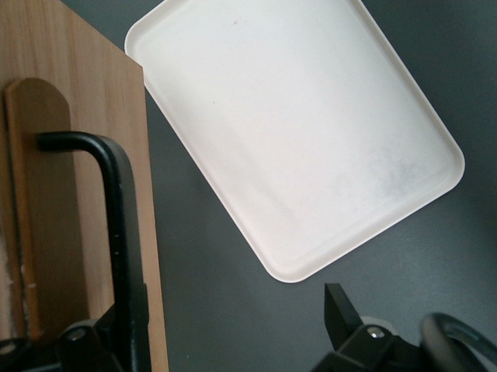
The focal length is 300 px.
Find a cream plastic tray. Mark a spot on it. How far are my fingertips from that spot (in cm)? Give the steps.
Where the fingertips would meet: at (233, 288), depth ≈ 15.5 cm
Cream plastic tray: at (289, 97), depth ≈ 36.4 cm
Forward = object depth - fingertip depth = 36.4 - 15.5 = 20.9 cm
Right of the fingertips ≈ 5.5 cm
Down from the fingertips ≈ -16.2 cm
Straight-line distance = √(forward² + right² + down²) = √(20.9² + 5.5² + (-16.2)²) = 27.0 cm
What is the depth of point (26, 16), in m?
0.129
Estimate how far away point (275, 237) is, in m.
0.376
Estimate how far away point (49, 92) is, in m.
0.131
